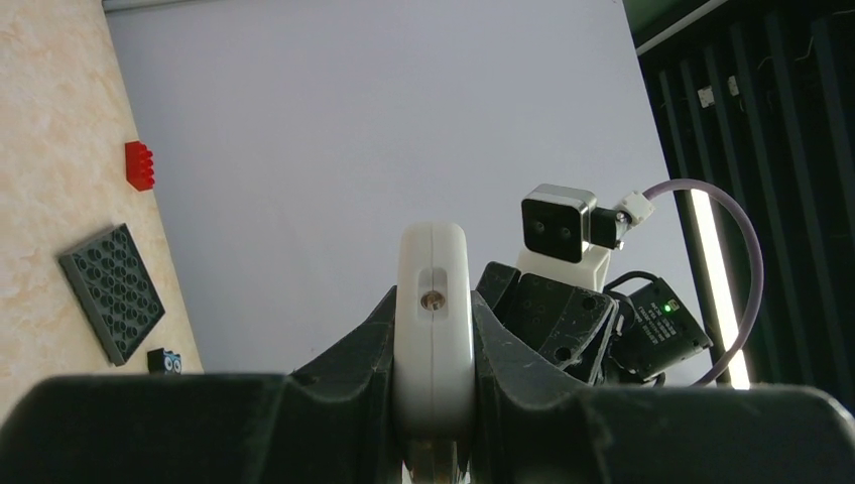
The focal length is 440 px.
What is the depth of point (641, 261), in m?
0.884
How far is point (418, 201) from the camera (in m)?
0.805
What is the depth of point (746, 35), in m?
1.843
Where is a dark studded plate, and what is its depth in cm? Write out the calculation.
Location: (113, 293)
Opposite edges: (89, 237), (142, 341)
Apparent size = sqrt((142 - 89)^2 + (341 - 237)^2) = 117 px
Actual size: about 13.2 cm
Distance = focal length * actual size / apparent size = 440 * 13.2 / 117 = 49.6 cm
